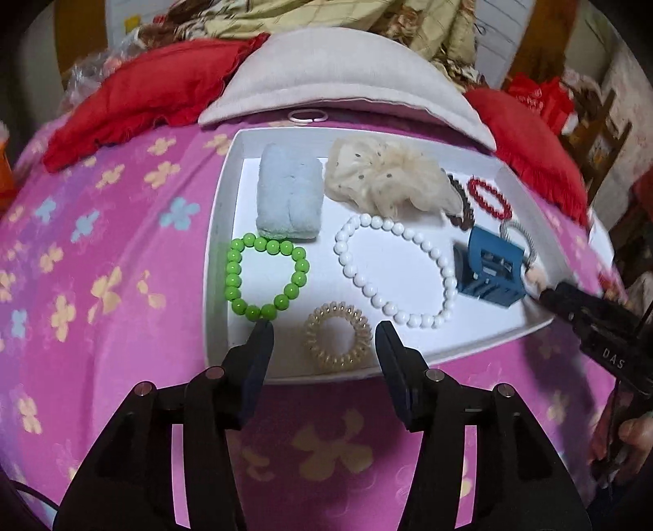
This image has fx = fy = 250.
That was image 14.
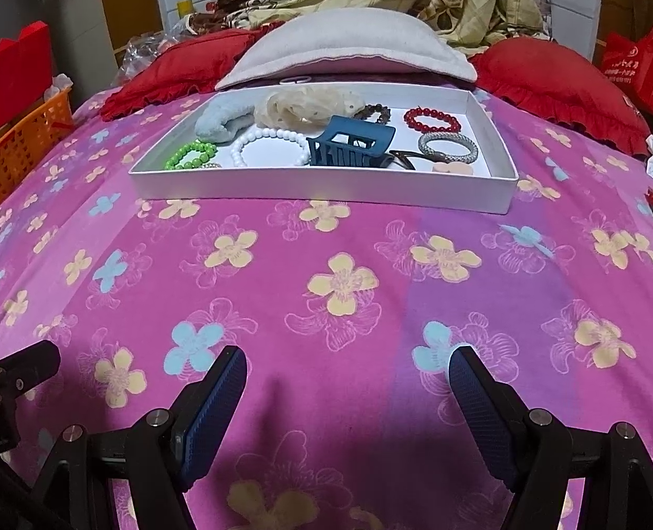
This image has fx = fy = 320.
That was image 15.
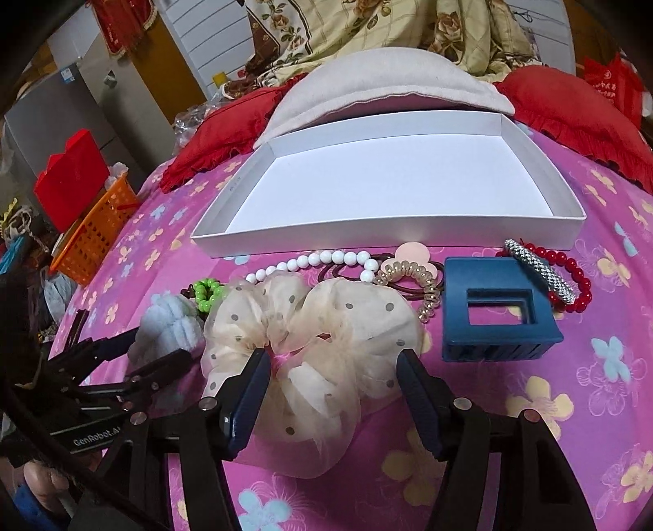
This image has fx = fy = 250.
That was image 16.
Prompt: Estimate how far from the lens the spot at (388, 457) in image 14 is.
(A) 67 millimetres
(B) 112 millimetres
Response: (B) 112 millimetres

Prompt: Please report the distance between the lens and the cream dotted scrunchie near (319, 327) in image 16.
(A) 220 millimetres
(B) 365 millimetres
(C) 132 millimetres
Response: (C) 132 millimetres

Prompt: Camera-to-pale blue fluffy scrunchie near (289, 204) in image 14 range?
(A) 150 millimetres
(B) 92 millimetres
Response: (A) 150 millimetres

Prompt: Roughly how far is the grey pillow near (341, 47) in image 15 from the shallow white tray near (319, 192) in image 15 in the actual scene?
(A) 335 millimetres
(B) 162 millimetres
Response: (A) 335 millimetres

